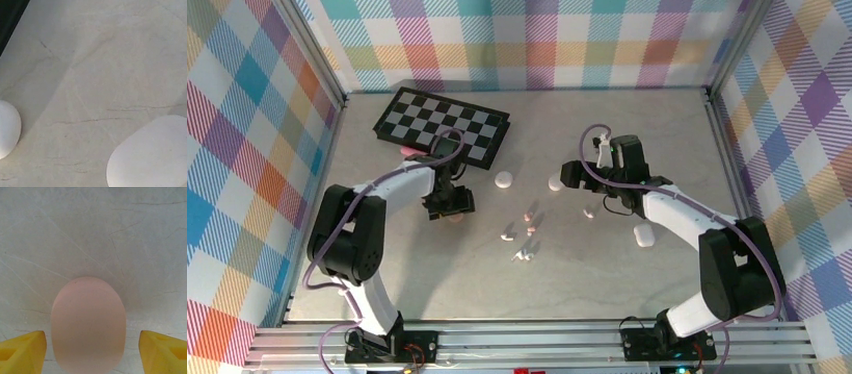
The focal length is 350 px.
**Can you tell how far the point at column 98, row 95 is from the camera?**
about 25.2 centimetres

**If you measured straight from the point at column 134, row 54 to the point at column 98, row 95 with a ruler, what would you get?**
about 3.8 centimetres

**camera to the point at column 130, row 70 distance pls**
about 24.5 centimetres

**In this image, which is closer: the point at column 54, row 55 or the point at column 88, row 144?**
the point at column 88, row 144

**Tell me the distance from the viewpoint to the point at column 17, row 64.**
about 31.2 centimetres

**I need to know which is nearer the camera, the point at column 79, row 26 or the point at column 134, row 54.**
the point at column 134, row 54

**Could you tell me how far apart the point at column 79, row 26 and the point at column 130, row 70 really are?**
about 6.7 centimetres

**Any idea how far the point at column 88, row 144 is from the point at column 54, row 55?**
about 8.7 centimetres

